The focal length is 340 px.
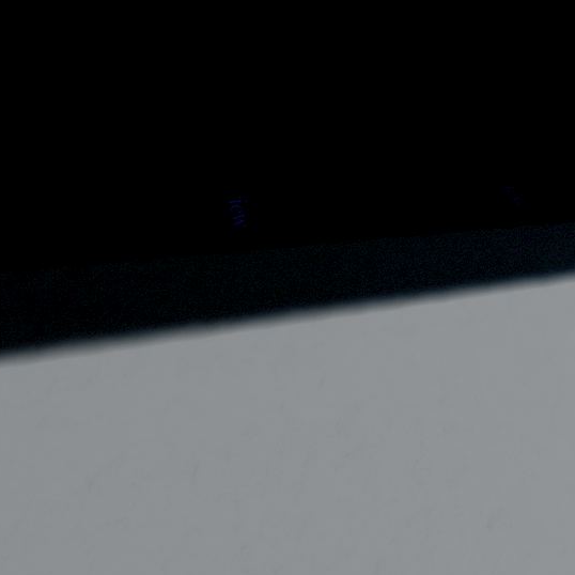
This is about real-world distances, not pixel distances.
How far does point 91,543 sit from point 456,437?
1908mm

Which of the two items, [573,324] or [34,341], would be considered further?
[573,324]

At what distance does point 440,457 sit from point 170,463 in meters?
1.46

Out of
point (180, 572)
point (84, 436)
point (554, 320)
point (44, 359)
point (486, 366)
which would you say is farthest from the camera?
point (554, 320)

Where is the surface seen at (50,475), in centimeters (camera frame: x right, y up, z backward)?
(-110, -87, -172)

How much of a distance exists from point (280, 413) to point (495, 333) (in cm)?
160

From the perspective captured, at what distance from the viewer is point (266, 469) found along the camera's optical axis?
181 centimetres

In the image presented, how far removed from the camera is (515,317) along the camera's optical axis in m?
2.44

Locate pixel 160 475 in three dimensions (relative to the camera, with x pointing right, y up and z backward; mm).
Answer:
(-613, -919, -1768)

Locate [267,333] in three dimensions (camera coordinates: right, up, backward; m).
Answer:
(-0.11, -0.29, -2.16)

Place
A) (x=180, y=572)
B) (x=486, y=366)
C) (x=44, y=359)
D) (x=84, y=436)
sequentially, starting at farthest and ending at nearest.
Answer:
(x=486, y=366) → (x=44, y=359) → (x=84, y=436) → (x=180, y=572)

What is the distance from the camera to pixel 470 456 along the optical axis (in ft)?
6.40

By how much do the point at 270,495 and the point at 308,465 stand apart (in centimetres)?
23

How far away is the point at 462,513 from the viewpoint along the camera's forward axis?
71.5 inches

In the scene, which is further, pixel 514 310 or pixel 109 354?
pixel 514 310

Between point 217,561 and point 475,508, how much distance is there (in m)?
1.35

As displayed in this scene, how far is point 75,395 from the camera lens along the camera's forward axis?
1894 mm

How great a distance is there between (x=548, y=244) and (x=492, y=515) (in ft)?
7.34

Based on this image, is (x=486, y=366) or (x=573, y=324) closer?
(x=486, y=366)

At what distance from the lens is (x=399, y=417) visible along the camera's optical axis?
2016 mm

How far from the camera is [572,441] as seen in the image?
205 cm

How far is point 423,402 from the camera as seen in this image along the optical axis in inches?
81.5

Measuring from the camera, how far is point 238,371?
80.2 inches
